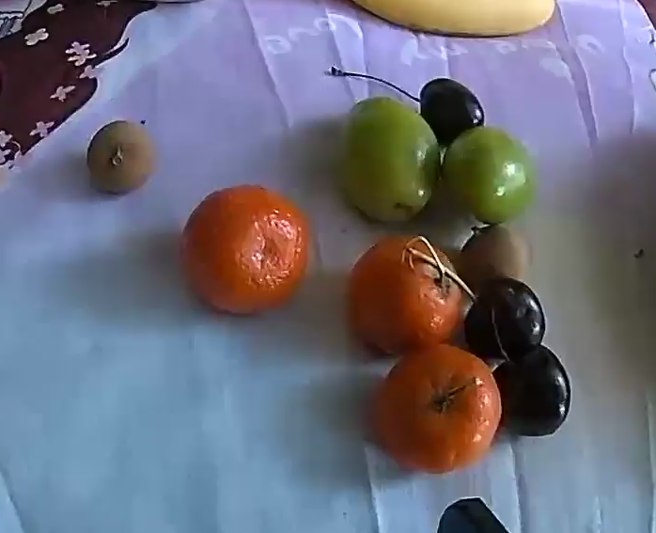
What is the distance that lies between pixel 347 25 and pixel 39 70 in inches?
6.05

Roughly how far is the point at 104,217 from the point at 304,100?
10.0cm

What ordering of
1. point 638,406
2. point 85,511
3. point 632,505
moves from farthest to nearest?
point 638,406 → point 632,505 → point 85,511

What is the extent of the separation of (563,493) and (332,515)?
0.257 feet

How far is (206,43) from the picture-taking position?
25.9cm

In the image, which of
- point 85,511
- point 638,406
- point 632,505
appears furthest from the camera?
point 638,406

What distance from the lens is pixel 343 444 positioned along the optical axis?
16.9cm

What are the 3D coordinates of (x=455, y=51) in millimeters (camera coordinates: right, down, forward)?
(72, -113, 287)

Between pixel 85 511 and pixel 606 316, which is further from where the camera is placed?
pixel 606 316

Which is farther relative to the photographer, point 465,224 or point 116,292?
point 465,224

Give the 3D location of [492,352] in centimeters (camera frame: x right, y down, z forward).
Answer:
(5.5, 2.6, 18.4)

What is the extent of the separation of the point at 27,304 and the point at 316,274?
0.101 meters

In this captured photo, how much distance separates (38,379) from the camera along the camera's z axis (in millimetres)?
163

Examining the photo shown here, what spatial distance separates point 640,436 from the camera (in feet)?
0.600

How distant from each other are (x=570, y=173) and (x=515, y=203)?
2.73 inches

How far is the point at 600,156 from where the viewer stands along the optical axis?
0.256 m

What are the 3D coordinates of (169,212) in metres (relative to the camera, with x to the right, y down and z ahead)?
(-0.057, -0.020, 0.205)

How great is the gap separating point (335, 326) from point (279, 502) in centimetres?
6.0

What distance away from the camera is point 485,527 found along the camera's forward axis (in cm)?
9.5

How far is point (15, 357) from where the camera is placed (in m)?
0.166

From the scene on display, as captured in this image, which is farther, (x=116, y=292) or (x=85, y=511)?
(x=116, y=292)

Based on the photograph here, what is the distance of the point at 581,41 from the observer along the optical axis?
1.037 ft

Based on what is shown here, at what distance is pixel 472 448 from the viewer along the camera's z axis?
0.508 feet
